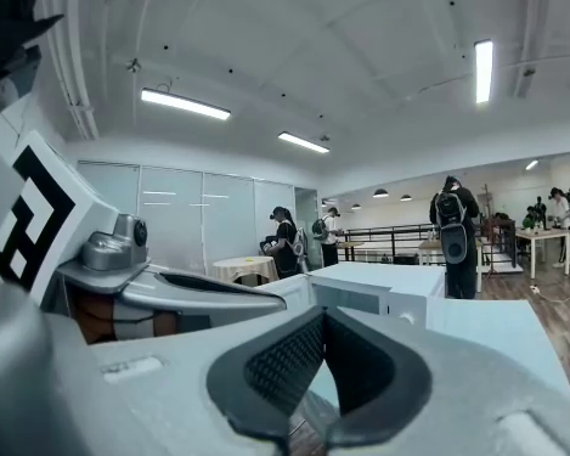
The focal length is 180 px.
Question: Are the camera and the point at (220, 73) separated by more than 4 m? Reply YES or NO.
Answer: NO

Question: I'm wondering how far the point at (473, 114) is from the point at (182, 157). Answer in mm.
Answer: 5613 mm

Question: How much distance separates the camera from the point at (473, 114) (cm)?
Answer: 198.6 cm

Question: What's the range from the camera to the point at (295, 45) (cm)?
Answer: 187.0 cm

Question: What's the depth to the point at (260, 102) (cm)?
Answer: 304.8 cm

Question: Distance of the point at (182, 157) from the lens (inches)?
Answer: 121.3 in

